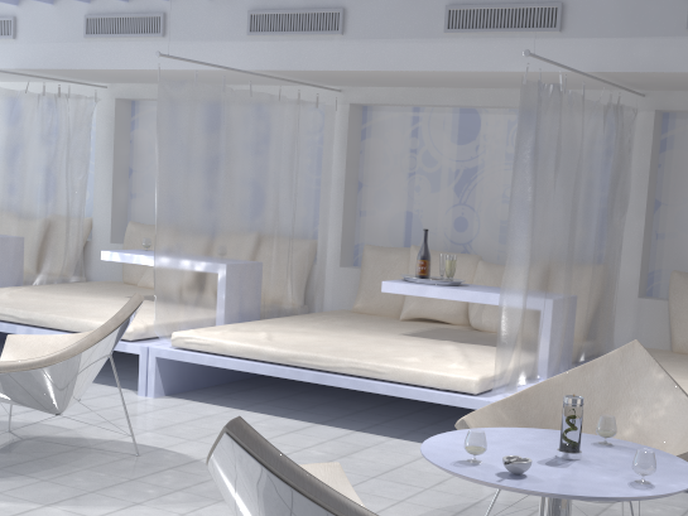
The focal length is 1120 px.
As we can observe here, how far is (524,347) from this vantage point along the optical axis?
18.5ft

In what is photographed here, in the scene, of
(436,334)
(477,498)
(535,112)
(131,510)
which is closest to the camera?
(131,510)

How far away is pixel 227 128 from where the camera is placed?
23.0 feet

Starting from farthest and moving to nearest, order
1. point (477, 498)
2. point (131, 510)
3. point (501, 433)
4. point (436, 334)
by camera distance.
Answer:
point (436, 334) > point (477, 498) > point (131, 510) > point (501, 433)

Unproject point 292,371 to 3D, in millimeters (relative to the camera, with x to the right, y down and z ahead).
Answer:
(-279, 614, 6017)

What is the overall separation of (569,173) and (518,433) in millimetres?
2569

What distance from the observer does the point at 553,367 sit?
5.97 m

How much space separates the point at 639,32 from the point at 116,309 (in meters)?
3.60

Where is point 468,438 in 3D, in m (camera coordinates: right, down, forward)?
(0.36, 0.52, 3.20)

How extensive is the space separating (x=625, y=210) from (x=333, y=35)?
6.87 ft

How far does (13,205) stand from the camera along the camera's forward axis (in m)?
8.49

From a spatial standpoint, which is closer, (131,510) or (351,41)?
(131,510)

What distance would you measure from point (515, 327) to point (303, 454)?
1.21 m

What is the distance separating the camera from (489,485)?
3.00 m

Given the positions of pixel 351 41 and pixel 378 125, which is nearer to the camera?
pixel 351 41

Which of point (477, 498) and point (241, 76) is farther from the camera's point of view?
point (241, 76)

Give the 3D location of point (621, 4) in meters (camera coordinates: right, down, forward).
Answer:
(1.50, -1.36, 6.10)

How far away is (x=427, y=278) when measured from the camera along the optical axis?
6710 mm

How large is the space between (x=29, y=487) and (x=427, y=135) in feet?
14.3

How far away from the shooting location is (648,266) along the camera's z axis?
23.8 ft

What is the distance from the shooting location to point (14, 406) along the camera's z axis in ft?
19.9

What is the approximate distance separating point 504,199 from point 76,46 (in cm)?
322

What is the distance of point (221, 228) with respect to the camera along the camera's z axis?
23.2ft
